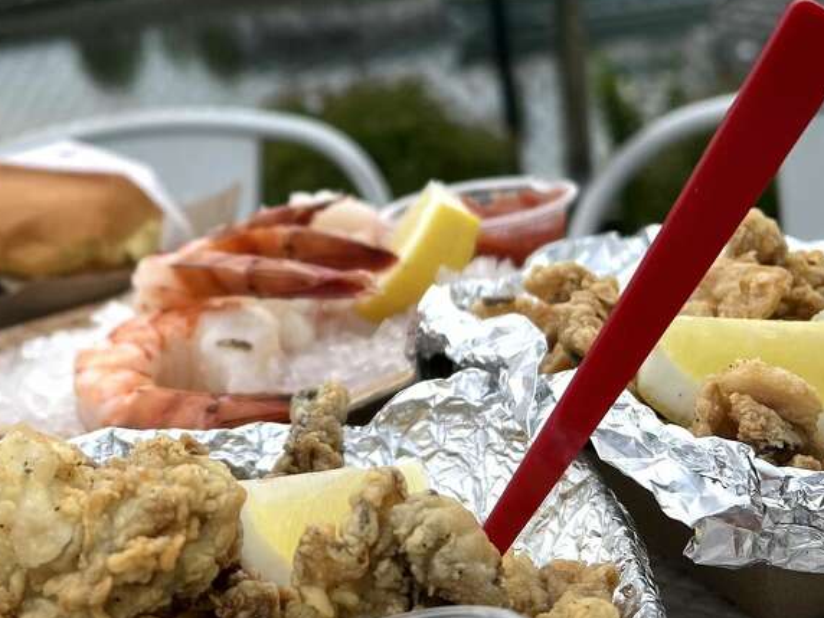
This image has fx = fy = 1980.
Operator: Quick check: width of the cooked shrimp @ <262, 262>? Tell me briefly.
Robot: Maybe 2.5 cm.
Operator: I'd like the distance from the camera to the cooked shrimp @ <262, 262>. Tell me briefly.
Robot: 57.4 cm.
